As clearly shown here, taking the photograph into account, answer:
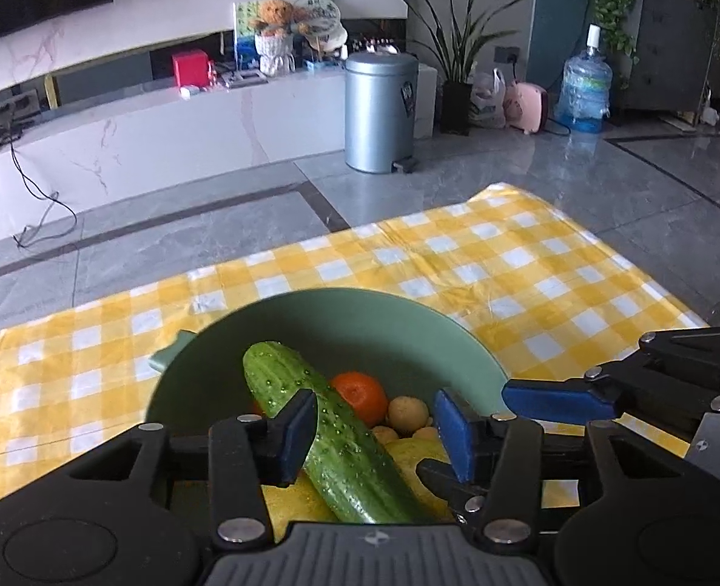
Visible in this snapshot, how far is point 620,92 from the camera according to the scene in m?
2.122

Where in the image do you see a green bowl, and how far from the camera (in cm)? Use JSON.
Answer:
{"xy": [452, 338], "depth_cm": 27.2}

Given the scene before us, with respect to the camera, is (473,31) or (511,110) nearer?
(473,31)

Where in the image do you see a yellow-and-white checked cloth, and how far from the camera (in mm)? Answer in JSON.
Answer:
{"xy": [525, 274], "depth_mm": 441}

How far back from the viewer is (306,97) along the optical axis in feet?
5.018

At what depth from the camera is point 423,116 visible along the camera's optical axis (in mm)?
1770

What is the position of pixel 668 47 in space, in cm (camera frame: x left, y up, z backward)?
(-192.4, 155.0, -203.6)

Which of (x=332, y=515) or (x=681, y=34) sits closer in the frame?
(x=332, y=515)

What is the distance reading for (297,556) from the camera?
5.5cm

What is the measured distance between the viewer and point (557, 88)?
221.5cm

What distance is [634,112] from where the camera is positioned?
251.4 centimetres

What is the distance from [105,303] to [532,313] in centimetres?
41.4

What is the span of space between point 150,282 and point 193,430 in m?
0.972

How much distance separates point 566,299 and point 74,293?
117.0 centimetres

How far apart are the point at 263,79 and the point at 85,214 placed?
795 millimetres

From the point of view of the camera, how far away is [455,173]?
1583 mm

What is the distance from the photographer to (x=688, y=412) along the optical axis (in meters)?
0.107

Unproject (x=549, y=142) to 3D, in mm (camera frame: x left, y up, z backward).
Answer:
(-889, 710, -1917)

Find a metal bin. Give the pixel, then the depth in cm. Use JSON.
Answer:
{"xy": [380, 112], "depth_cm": 142.0}

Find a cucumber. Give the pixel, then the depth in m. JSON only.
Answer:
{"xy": [337, 432], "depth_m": 0.207}

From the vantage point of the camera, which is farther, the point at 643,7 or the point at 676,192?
the point at 643,7
